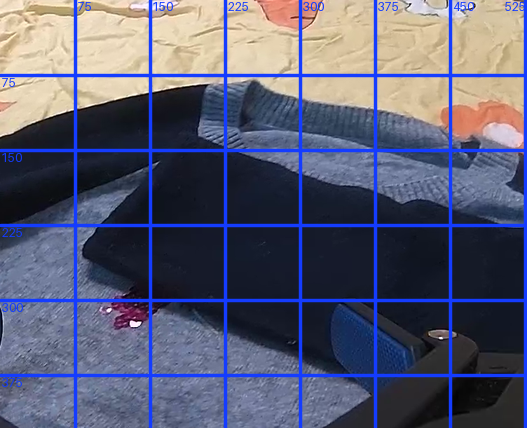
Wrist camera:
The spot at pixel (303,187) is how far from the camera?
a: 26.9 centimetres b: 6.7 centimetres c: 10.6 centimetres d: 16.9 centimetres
a
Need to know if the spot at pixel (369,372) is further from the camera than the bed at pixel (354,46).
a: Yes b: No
b
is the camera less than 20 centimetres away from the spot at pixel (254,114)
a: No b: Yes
a
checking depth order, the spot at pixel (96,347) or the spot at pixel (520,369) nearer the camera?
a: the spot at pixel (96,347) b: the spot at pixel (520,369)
b
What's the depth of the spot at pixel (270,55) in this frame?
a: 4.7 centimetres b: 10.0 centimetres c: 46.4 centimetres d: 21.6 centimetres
c
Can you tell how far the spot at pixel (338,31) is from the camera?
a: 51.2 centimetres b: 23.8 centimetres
a
